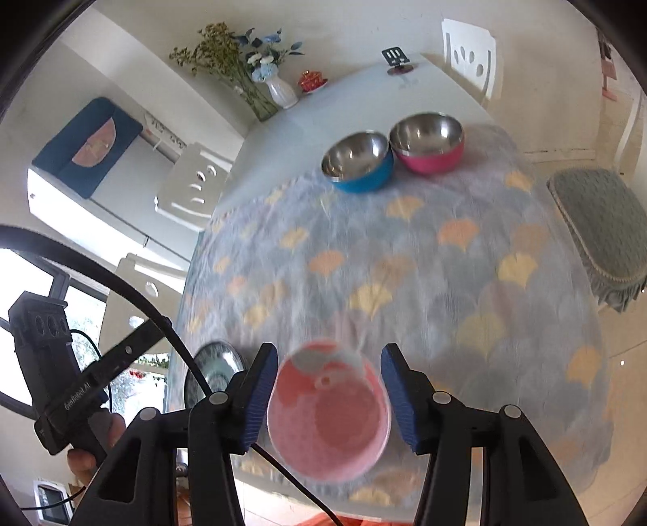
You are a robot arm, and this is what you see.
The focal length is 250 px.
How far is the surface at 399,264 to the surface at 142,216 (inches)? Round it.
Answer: 45in
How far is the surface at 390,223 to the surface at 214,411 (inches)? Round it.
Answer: 13in
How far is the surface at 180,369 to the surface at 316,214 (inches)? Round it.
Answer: 18in
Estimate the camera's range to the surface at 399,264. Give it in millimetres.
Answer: 320mm
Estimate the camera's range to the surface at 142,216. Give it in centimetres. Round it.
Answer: 89cm
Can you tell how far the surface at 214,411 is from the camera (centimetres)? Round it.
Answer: 7cm
